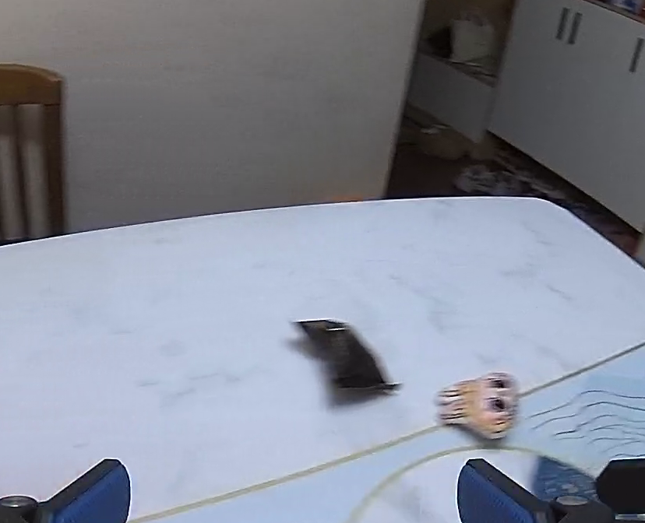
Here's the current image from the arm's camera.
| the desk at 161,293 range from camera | 1.5 feet |
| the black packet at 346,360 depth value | 1.3 feet |
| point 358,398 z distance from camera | 1.3 feet |
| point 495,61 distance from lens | 9.2 feet |
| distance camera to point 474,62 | 9.5 feet |
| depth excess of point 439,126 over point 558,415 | 8.5 feet |
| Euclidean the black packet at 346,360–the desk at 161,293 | 0.6 feet |
